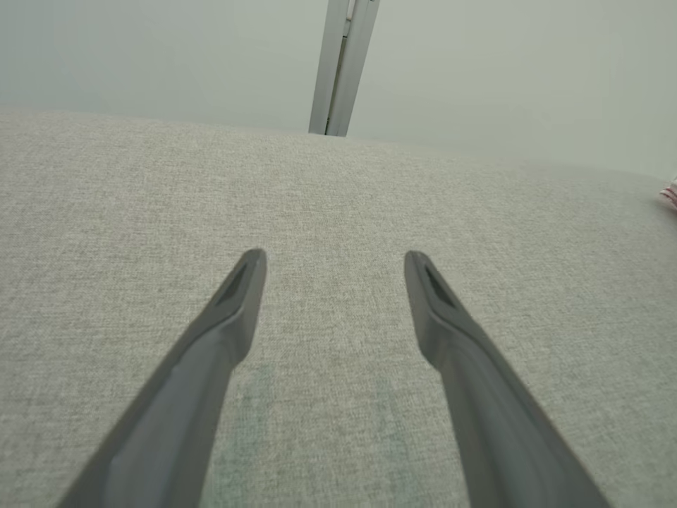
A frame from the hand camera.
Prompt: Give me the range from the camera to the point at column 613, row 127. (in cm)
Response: Approx. 76.5 centimeters

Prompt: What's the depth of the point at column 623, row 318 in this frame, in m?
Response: Approx. 0.207 meters

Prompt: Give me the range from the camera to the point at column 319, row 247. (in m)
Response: Approx. 0.193 meters

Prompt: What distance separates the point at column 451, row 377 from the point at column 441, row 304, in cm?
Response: Approx. 1.7 centimeters

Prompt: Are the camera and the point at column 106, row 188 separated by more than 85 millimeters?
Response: Yep

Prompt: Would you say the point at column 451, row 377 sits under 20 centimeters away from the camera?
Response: Yep

